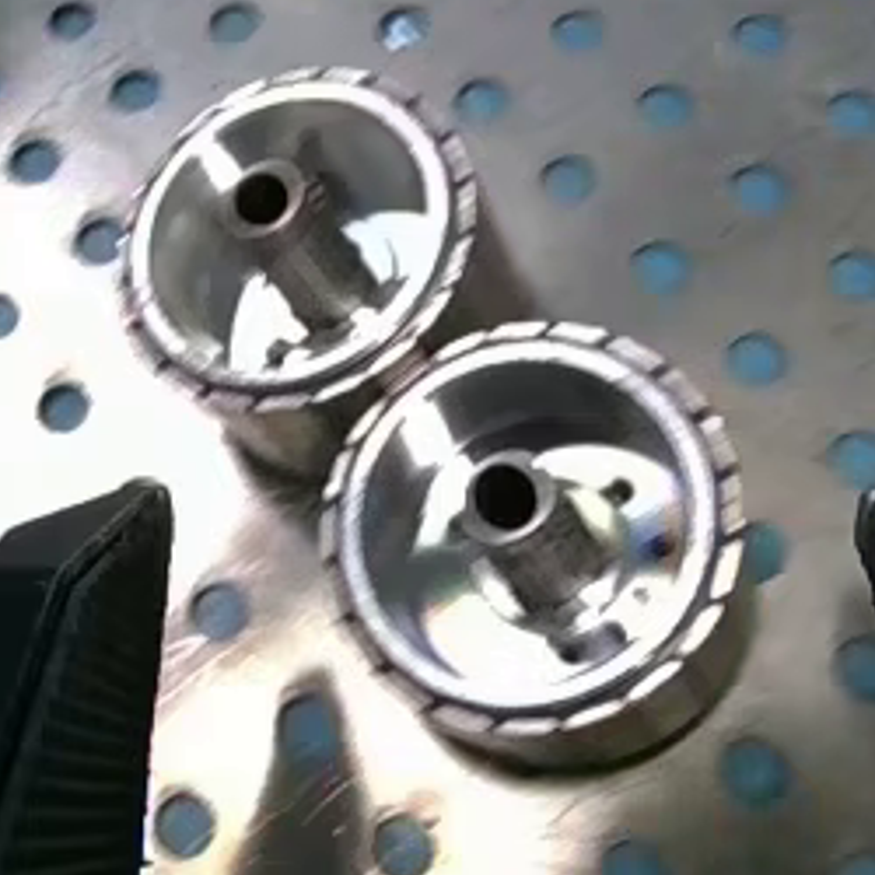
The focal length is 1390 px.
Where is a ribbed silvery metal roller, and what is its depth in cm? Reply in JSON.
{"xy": [537, 502], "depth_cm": 10.6}
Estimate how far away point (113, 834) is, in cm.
8.4
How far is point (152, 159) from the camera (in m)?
0.165
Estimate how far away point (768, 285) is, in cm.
14.6
